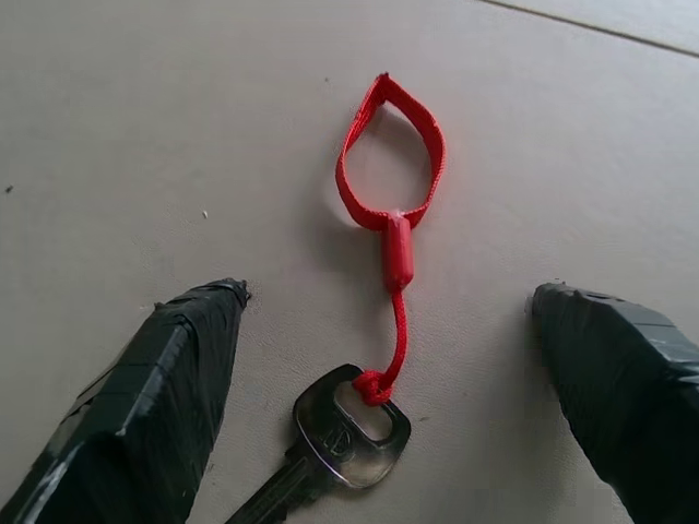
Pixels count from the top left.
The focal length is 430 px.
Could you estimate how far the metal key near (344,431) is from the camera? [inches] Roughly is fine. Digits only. 4
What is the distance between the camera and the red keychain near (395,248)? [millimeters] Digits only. 101
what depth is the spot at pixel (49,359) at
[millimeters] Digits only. 98
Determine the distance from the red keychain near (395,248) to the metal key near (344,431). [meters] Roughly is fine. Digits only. 0.04
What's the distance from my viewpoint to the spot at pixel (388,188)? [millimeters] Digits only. 117
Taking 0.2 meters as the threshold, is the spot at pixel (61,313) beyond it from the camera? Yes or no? no
